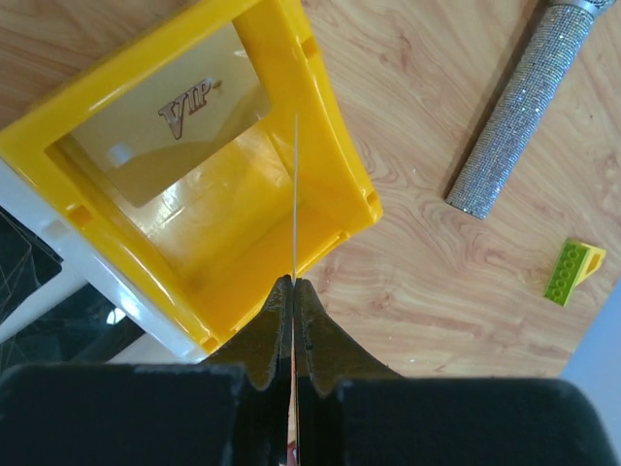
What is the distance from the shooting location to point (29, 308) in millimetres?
214

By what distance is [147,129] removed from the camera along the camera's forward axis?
184 mm

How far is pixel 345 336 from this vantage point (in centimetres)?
9.4

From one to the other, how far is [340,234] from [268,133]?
7.9 centimetres

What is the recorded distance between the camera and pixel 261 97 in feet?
0.689

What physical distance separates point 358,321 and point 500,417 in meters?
0.378

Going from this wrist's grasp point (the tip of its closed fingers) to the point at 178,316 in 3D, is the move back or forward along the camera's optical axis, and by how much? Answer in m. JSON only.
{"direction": "forward", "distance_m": 0.035}

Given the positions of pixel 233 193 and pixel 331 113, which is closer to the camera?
pixel 331 113

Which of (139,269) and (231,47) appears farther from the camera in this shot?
(231,47)

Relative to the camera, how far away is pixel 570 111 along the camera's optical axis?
0.473 meters

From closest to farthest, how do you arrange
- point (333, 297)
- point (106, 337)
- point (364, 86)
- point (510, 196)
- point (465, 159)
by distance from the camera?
1. point (106, 337)
2. point (364, 86)
3. point (333, 297)
4. point (465, 159)
5. point (510, 196)

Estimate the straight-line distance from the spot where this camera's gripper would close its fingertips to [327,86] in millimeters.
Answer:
91

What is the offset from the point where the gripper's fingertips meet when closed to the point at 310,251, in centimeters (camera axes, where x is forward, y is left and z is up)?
(12.0, -0.6, 0.7)

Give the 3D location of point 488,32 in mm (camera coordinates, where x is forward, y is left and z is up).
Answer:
(347, -146, 164)

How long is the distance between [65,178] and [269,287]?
0.474ft

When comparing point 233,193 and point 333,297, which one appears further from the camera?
point 333,297

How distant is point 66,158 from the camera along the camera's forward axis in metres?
0.156

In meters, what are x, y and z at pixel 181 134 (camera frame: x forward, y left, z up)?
(0.195, 0.060, 0.046)

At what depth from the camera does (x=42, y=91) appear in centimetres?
18.9

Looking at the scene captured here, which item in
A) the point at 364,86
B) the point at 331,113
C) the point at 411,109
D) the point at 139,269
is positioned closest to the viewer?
the point at 139,269

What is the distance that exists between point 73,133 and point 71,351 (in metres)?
0.141

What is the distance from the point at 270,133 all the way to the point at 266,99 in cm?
4.3

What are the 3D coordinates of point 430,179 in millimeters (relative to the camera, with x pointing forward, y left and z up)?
(378, -107, 48)

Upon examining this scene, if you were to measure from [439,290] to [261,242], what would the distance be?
0.254 meters

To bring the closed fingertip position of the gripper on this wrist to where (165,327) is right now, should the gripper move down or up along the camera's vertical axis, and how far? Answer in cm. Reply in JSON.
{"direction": "down", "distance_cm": 2.3}

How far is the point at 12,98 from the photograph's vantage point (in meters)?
0.183

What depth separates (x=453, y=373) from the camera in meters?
0.574
